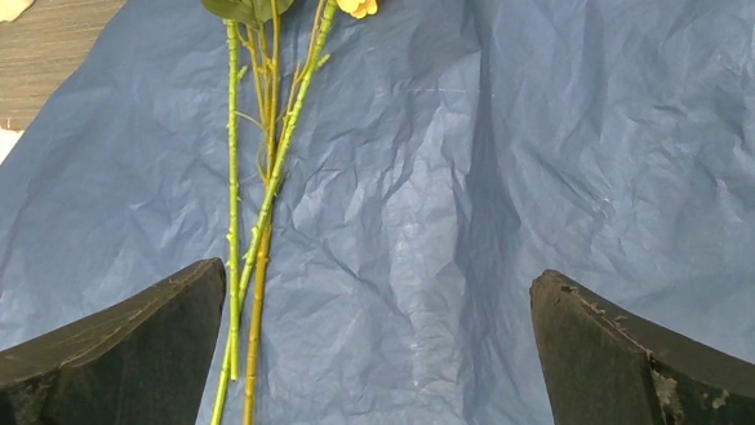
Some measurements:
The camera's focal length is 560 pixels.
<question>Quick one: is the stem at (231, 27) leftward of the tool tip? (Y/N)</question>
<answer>Y</answer>
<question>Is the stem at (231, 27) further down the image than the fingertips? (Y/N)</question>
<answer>N</answer>
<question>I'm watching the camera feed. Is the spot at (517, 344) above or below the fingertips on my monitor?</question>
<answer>below</answer>
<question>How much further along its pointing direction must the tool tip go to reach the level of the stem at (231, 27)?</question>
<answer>285 mm</answer>
